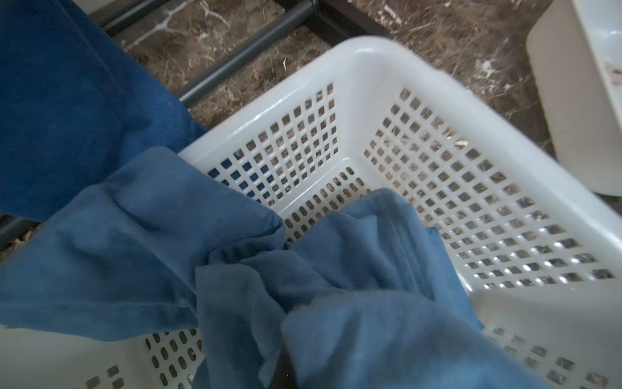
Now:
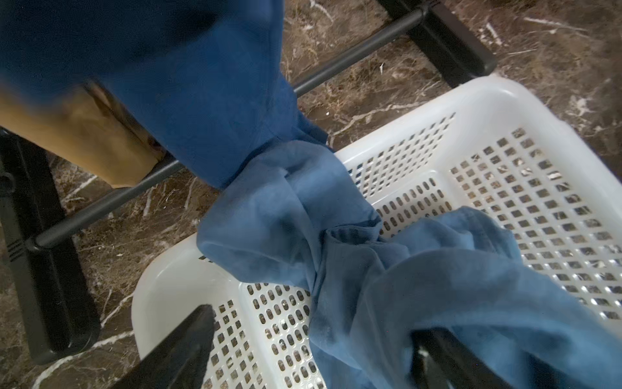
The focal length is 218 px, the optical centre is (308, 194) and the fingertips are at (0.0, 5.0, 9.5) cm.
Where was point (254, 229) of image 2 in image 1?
[61, 273]
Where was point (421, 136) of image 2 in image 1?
[302, 118]
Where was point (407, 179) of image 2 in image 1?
[320, 172]
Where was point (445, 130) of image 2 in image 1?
[333, 107]
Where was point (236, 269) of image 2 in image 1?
[86, 329]
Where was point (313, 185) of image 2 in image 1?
[152, 198]
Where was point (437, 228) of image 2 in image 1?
[338, 219]
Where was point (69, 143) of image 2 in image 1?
out of view
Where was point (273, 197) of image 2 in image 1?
[89, 223]
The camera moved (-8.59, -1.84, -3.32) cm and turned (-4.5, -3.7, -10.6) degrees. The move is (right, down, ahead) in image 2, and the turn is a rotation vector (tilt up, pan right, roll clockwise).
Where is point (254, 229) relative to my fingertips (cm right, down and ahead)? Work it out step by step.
Match in image 1: (61, 273)
Lens distortion: small
With the camera's turn undone = (61, 273) rotated by (4.5, 3.7, 10.6) degrees = (87, 208)
Disparity in x = 87 - 254 = -167 px
Pixels from centre = 87 - 308 = -221 px
Depth = (focal length × move right - pixels from centre × move ahead) / disparity = (218 × (-8.59) - (-221) × (-3.32)) / (-167) = (-1872.62 - 733.72) / (-167) = -2606.34 / (-167) = 15.6 cm
Right of the camera = (x - centre x) × depth / focal length = (254 - 308) × 15.6 / 218 = -3.9 cm
Down from the camera = (y - centre y) × depth / focal length = (229 - 194) × 15.6 / 218 = 2.5 cm
From the fingertips = (right, down, depth) - fingertips = (-3.9, 2.5, 15.6) - (0.0, 5.0, 9.5) = (-3.9, -2.5, 6.1) cm
Between the fingers? no
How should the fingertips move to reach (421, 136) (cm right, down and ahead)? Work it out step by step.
Match in image 1: (302, 118)
Lens distortion: small
With the camera's turn undone = (302, 118) rotated by (4.5, 3.7, 10.6) degrees = (332, 100)
Disparity in x = 332 - 421 = -89 px
Pixels from centre = 332 - 308 = 24 px
Depth = (focal length × move right - pixels from centre × move ahead) / disparity = (218 × (-8.59) - 24 × (-3.32)) / (-89) = (-1872.62 - (-79.68)) / (-89) = -1792.94 / (-89) = 20.1 cm
Right of the camera ≈ 10.5 cm
Down from the camera ≈ -5.0 cm
From the fingertips = (right, down, depth) - fingertips = (10.5, -5.0, 20.1) - (0.0, 5.0, 9.5) = (10.5, -10.0, 10.6) cm
Between the fingers? no
